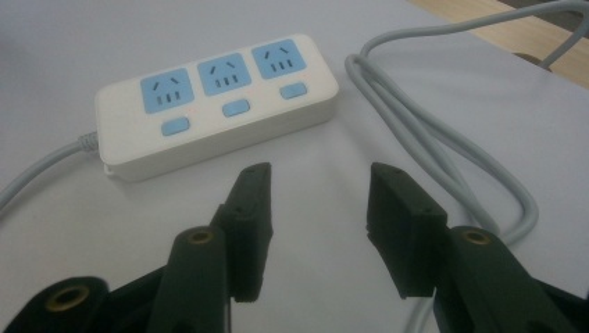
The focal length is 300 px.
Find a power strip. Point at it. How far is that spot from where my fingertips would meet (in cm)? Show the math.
Where the fingertips would meet: pixel (317, 189), depth ≈ 11.2 cm
Power strip: pixel (185, 114), depth ≈ 20.4 cm
Ahead = object depth - fingertip depth = 20.4 - 11.2 = 9.2 cm
Right of the fingertips ≈ -8.2 cm
Down from the fingertips ≈ -4.4 cm
Straight-line distance = √(ahead² + right² + down²) = √(9.2² + (-8.2)² + (-4.4)²) = 13.1 cm
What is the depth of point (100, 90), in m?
0.215
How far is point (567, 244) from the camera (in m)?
0.193
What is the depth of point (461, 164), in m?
0.218
